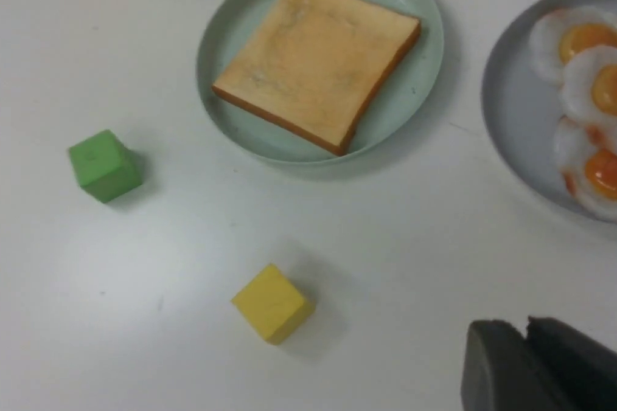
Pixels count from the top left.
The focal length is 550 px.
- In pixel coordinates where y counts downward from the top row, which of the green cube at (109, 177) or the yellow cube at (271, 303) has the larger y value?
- the yellow cube
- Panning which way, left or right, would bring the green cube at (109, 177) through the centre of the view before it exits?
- left
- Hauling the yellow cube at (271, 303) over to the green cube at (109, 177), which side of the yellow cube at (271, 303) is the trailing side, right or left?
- right
